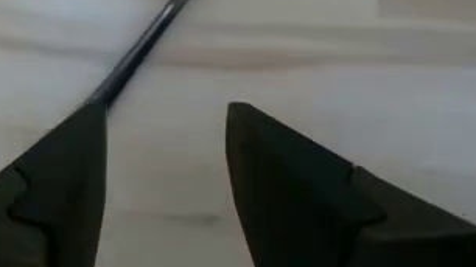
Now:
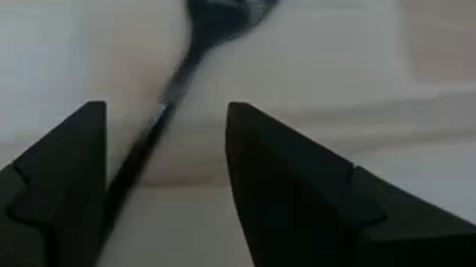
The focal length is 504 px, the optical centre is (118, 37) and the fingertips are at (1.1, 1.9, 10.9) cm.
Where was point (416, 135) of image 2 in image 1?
[375, 57]
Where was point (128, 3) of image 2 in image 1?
out of view
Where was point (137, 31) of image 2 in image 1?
out of view
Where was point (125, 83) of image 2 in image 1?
out of view
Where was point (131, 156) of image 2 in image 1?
[141, 43]
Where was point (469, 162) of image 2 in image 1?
[415, 83]
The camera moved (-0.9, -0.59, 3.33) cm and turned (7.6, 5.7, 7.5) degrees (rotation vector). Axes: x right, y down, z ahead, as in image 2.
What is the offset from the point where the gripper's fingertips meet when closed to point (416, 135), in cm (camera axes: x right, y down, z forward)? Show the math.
Match in image 1: (375, 57)
Lens distortion: small
With the camera's turn undone = (375, 57) rotated by (-7.6, -5.7, -7.5) degrees = (322, 93)
Shift in x = 322 - 416 = -94 px
Pixels from centre = 322 - 118 = 204 px
Depth = (focal length * move right - pixels from centre * move ahead) / shift = (504 * (-0.9) - 204 * 3.33) / (-94) = (-453.6 - 679.32) / (-94) = -1132.92 / (-94) = 12.1 cm
Right of the camera = (x - centre x) * depth / focal length = (416 - 118) * 12.1 / 504 = 7.2 cm
Down from the camera = (y - centre y) * depth / focal length = (135 - 37) * 12.1 / 504 = 2.4 cm
Offset = (right, down, depth) - fingertips = (7.2, 2.4, 12.1) - (1.1, 1.9, 10.9) = (6.1, 0.5, 1.2) cm
Would closing now pinch that exact spot? no
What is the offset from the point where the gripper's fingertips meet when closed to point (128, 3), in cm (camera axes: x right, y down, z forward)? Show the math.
Match in image 1: out of view, so can't triangulate
Estimated depth ≈ 11.9 cm
Right of the camera = (x - centre x) * depth / focal length = (128 - 118) * 11.9 / 504 = 0.2 cm
Down from the camera = (y - centre y) * depth / focal length = (3 - 37) * 11.9 / 504 = -0.8 cm
Offset = (right, down, depth) - fingertips = (0.2, -0.8, 11.9) - (1.1, 1.9, 10.9) = (-0.9, -2.7, 1.0) cm
Would closing now pinch that exact spot? no
